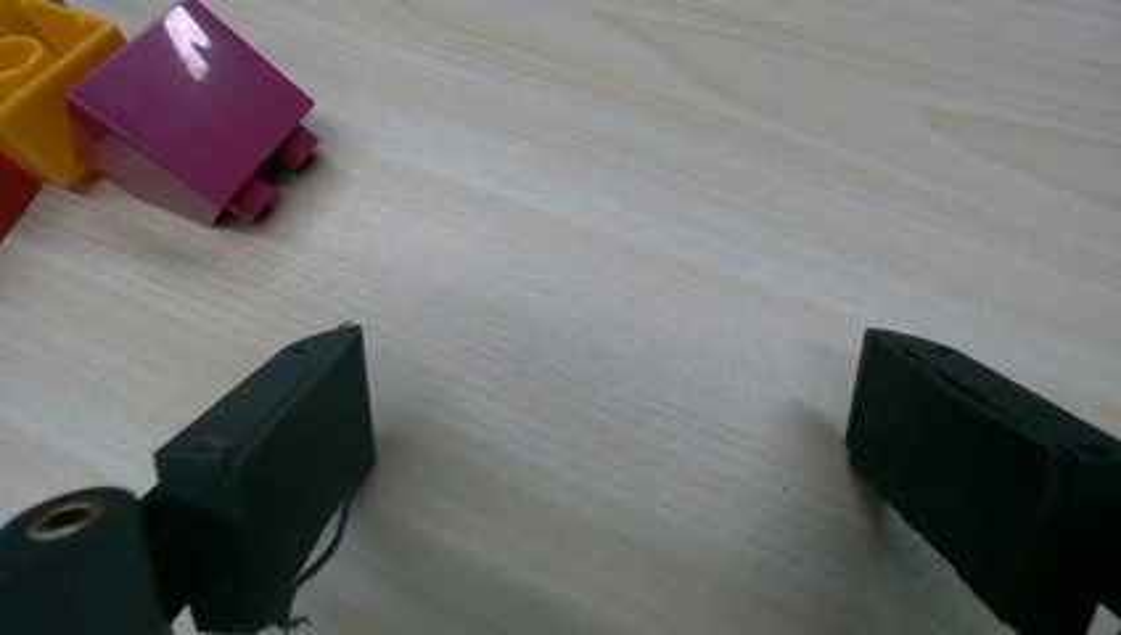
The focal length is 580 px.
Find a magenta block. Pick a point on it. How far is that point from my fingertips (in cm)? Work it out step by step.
Where the fingertips would meet: at (604, 361), depth ≈ 11.2 cm
Magenta block: at (189, 112), depth ≈ 10.9 cm
Ahead = object depth − fingertip depth = 10.9 − 11.2 = -0.3 cm
Right of the fingertips ≈ -8.0 cm
Down from the fingertips ≈ -4.8 cm
Total distance = √(ahead² + right² + down²) = √((-0.3)² + (-8.0)² + (-4.8)²) = 9.3 cm
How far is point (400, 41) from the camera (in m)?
0.15
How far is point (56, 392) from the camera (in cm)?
10.6
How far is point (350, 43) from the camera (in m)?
0.15
